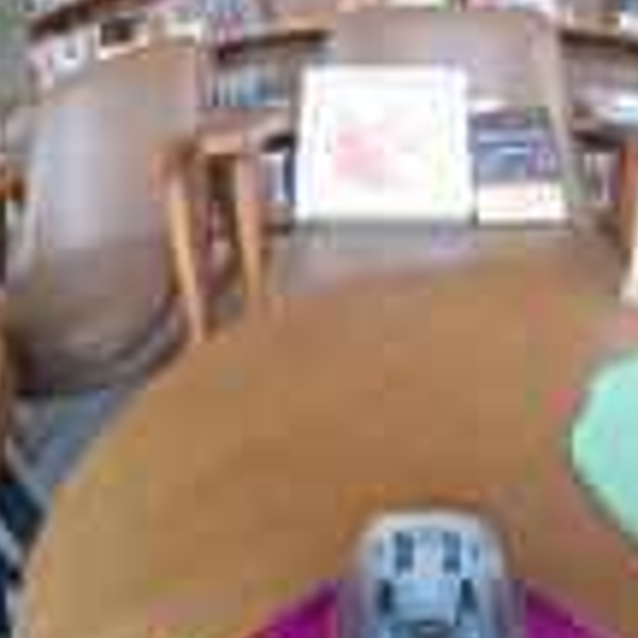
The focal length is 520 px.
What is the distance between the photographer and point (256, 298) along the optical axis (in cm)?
83.1

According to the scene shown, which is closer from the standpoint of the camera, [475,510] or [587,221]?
[475,510]

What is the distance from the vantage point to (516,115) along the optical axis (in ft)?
2.716

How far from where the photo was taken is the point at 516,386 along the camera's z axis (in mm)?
314

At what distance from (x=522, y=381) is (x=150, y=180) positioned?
0.902 meters

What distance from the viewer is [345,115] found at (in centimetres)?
87.8

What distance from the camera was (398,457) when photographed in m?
0.277

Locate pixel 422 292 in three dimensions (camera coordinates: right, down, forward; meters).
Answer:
(0.087, -0.024, 0.436)

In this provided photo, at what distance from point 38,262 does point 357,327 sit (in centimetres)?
90.8

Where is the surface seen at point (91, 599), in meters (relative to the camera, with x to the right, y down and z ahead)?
(-0.126, 0.135, 0.218)

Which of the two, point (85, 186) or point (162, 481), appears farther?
point (85, 186)

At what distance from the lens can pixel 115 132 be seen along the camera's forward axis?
0.992m

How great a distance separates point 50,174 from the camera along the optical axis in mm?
1020

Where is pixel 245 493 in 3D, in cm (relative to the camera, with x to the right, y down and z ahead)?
(-4.3, 9.3, 27.0)

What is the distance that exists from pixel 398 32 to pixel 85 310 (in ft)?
2.443

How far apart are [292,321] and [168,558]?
0.223 meters

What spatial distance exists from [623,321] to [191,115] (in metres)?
0.885

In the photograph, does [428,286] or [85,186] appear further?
[85,186]

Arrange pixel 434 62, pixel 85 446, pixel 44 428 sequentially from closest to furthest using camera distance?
pixel 434 62
pixel 85 446
pixel 44 428

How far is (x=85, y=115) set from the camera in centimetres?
99.7

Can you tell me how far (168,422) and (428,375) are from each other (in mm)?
177

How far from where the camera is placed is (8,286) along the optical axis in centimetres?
92.5

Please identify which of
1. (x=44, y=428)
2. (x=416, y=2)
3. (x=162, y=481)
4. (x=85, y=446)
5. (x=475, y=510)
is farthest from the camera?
(x=416, y=2)
